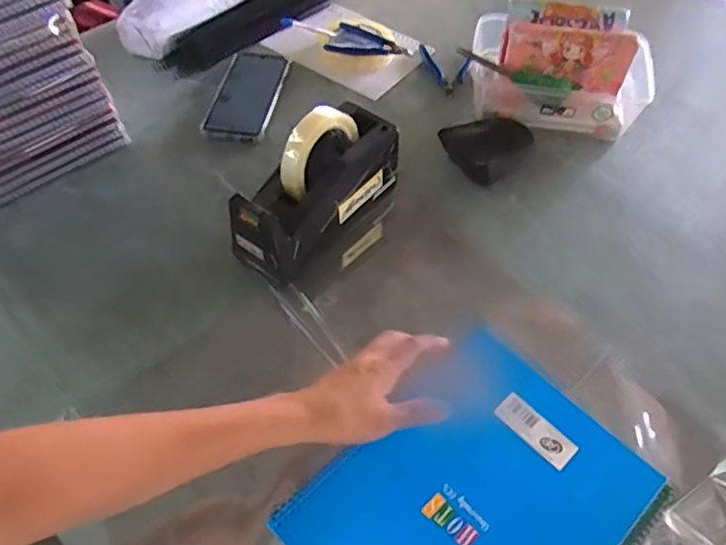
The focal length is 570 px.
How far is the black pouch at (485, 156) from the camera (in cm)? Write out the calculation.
Edges: (465, 176), (520, 122)
Actual size across the view ~ 9.6 cm
Size in pixels = sqrt((520 - 465)**2 + (176 - 122)**2) = 77 px
Depth = focal length * actual size / size in pixels = 570 * 9.6 / 77 = 71.1 cm
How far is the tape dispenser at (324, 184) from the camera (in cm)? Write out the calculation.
Edges: (381, 117), (247, 266)
Actual size across the view ~ 21.3 cm
Size in pixels = sqrt((381 - 247)**2 + (266 - 117)**2) = 200 px
Depth = focal length * actual size / size in pixels = 570 * 21.3 / 200 = 60.7 cm
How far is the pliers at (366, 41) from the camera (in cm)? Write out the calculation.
Edges: (329, 36), (408, 51)
Actual size across the view ~ 11.6 cm
Size in pixels = sqrt((408 - 329)**2 + (51 - 36)**2) = 80 px
Depth = focal length * actual size / size in pixels = 570 * 11.6 / 80 = 82.7 cm
